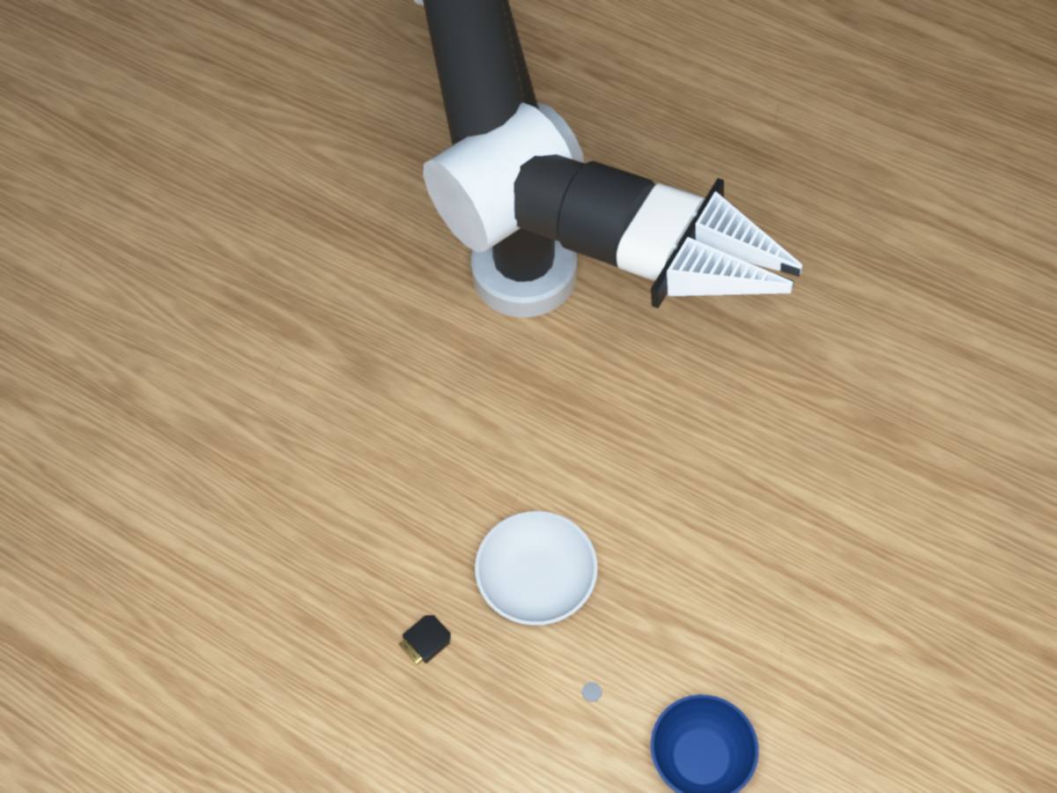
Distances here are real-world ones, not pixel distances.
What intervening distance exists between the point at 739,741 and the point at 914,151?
0.71 m

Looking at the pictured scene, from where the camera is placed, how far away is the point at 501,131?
1.06 m

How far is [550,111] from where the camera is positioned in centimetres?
127.1

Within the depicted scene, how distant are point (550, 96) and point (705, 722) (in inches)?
29.57

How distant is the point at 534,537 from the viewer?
1288 millimetres

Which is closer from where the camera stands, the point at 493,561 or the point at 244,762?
the point at 244,762

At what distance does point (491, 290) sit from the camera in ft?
4.59

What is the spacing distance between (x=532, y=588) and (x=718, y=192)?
42.7 centimetres

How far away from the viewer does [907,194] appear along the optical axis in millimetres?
1492

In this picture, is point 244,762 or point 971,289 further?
point 971,289

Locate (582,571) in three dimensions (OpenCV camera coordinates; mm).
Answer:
(50, 163, 1265)

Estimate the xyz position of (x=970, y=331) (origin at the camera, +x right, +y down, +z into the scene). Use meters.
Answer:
(0.456, -0.067, 1.401)

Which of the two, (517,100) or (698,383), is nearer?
(517,100)

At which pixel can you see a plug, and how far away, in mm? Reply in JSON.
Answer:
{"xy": [425, 640], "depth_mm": 1236}

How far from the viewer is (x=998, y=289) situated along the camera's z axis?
1426 millimetres

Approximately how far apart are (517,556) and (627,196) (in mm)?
410

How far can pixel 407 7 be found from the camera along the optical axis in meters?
1.65

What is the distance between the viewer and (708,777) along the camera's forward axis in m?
1.18
